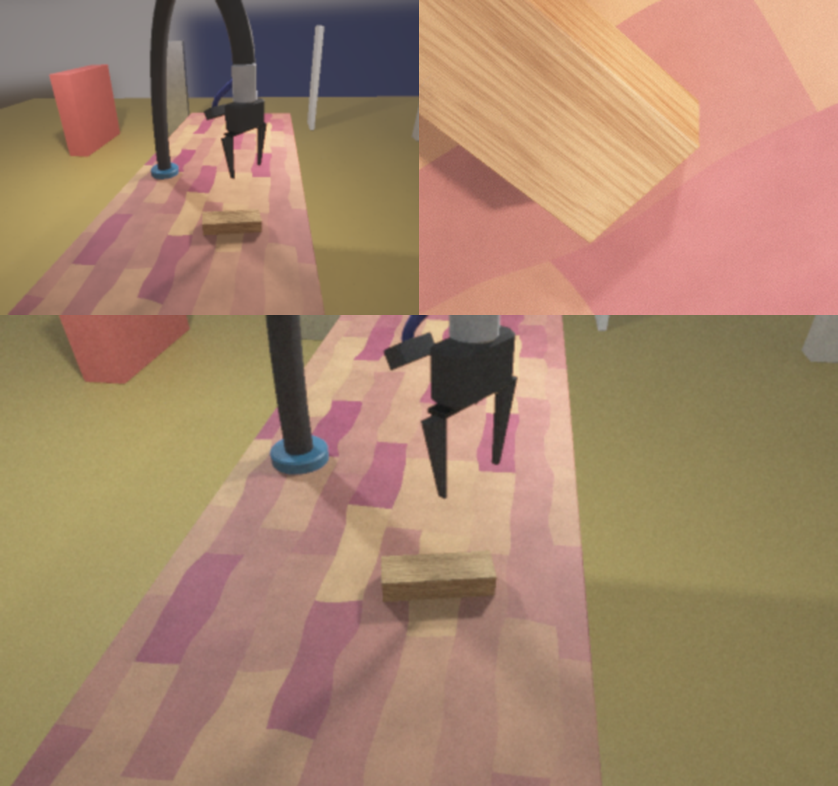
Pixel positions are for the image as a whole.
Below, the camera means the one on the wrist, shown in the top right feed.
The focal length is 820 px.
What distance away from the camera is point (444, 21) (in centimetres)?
21.8

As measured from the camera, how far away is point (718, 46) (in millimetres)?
248

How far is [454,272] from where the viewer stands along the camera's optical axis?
30.0 cm

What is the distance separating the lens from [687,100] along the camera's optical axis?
250 mm

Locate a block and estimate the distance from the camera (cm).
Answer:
(474, 44), 22.0 cm

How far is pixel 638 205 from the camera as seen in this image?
0.280 metres

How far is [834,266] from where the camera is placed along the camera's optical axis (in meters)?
0.287

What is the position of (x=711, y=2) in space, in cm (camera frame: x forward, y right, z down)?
(24.1, 2.5, -4.6)

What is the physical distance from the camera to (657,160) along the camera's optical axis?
23.5 cm

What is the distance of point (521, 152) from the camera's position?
0.236 meters

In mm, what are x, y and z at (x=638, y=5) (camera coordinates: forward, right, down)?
(243, 3, -45)
